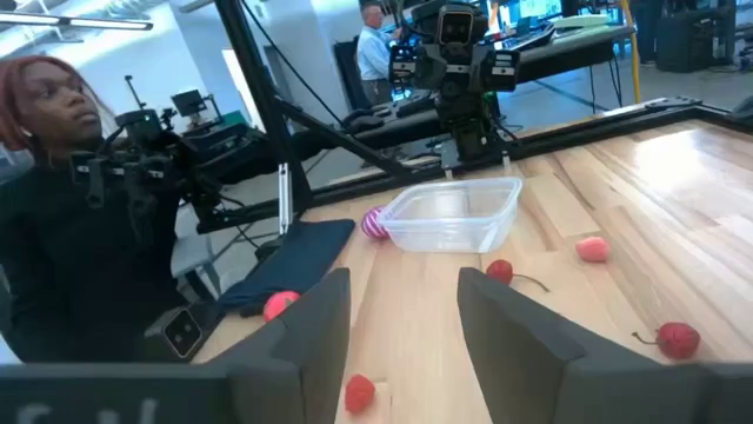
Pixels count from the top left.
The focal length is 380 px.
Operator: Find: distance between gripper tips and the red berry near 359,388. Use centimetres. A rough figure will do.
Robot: About 23 cm.
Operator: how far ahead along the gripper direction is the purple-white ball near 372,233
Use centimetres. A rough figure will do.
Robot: Estimated 42 cm.
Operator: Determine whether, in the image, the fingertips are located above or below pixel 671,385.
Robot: The fingertips appear above pixel 671,385 in the image.
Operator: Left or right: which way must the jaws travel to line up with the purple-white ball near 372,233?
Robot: My answer: left.
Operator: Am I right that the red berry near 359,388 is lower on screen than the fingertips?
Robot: Yes.
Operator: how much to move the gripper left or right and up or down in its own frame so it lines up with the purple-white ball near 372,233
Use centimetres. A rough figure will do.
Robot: Move 1 cm left and 17 cm down.
